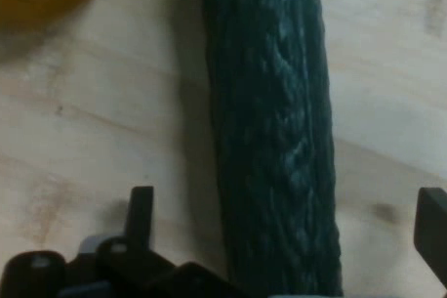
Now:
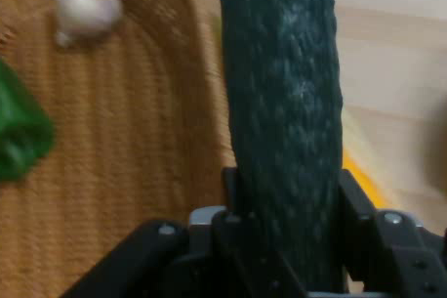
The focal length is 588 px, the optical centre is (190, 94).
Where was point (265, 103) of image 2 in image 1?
moved
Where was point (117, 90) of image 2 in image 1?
out of view
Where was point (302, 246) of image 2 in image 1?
moved
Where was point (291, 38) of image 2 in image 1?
moved
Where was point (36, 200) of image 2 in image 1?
out of view
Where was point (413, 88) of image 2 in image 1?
out of view
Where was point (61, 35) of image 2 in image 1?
out of view
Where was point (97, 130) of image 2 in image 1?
out of view
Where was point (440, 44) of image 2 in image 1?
out of view
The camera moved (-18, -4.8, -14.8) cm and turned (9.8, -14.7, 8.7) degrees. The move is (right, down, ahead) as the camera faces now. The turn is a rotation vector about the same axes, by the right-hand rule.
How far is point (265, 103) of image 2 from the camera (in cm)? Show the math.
Match in image 1: it moved, so can't triangulate
Depth ≈ 14.2 cm
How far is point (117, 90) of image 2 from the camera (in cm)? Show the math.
Match in image 1: out of view, so can't triangulate
Depth ≈ 43.6 cm
